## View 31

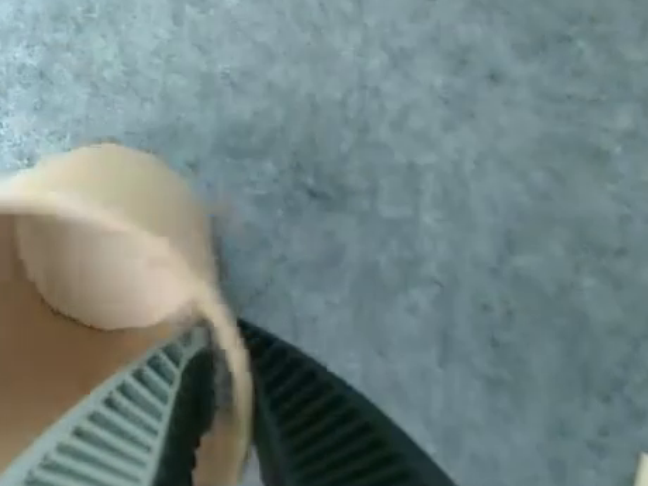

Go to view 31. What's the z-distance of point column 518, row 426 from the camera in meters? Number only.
0.215
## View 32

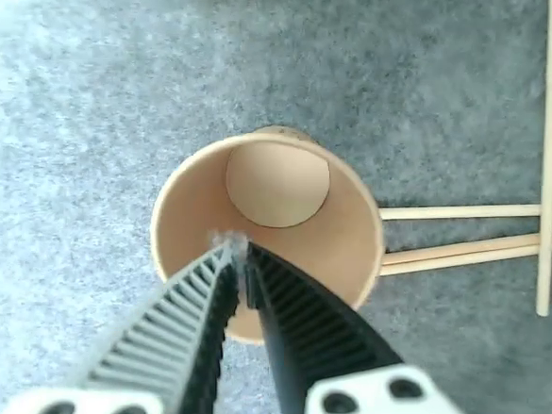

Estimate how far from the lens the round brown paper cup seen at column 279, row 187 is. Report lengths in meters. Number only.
0.227
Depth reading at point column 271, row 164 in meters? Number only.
0.223
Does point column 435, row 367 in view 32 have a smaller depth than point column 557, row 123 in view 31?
No
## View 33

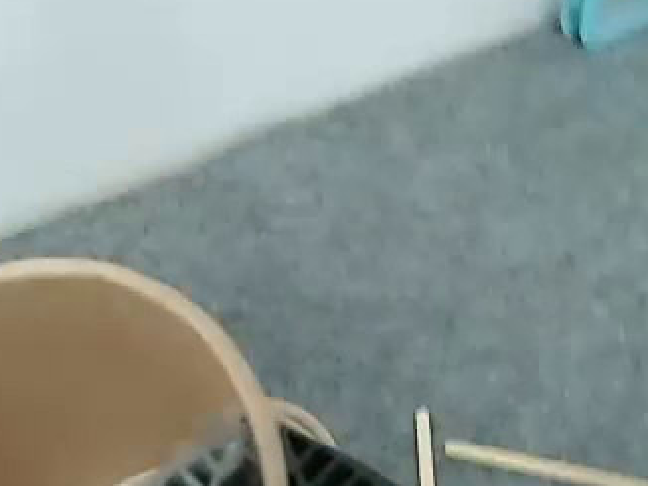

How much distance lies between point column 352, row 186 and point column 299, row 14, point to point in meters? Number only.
0.106
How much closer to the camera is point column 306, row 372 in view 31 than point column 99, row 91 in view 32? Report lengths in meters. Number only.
0.103
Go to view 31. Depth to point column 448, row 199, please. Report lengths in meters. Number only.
0.211
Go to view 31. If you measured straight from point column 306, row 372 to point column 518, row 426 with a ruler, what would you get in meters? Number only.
0.125
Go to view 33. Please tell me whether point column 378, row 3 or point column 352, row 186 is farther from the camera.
point column 378, row 3
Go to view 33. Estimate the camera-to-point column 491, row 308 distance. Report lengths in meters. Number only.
0.344
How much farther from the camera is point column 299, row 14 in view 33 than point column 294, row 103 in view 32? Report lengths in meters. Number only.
0.201
